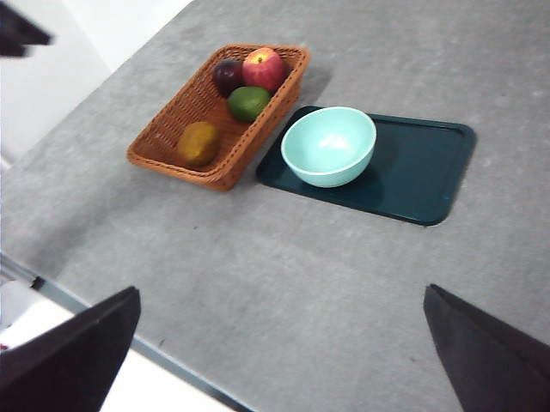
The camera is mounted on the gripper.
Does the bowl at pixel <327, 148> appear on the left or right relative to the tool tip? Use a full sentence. To reach the bowl at pixel <327, 148>, the hand has to go right.
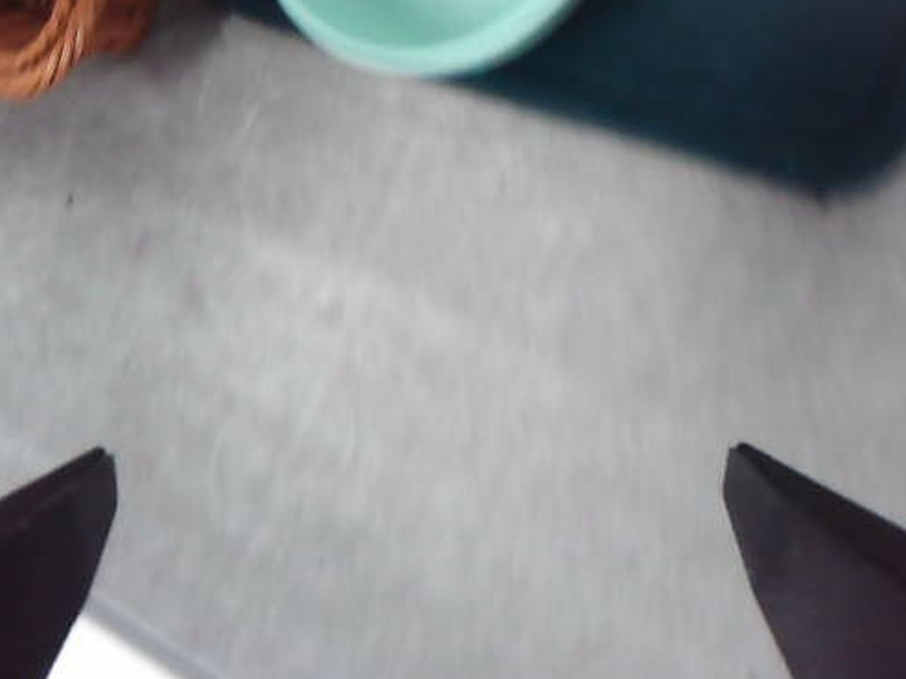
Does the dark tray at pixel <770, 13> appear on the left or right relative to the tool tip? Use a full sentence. To reach the dark tray at pixel <770, 13>, the hand has to go right.
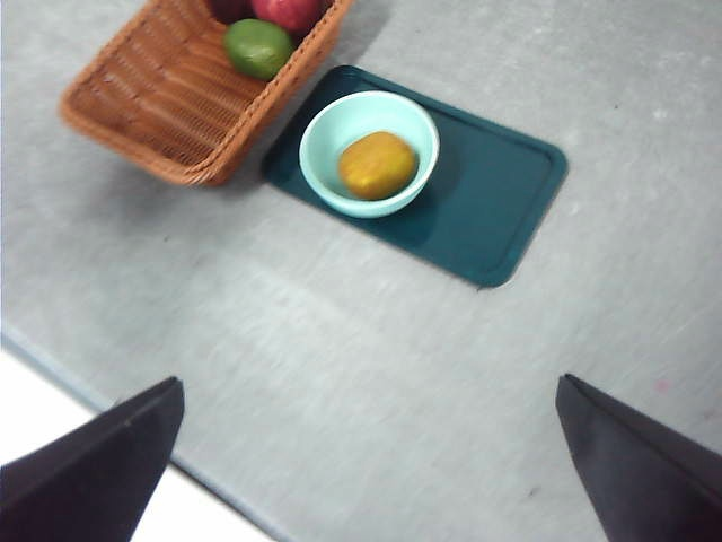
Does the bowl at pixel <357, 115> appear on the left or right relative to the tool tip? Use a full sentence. To reach the bowl at pixel <357, 115>, the hand has to go left.
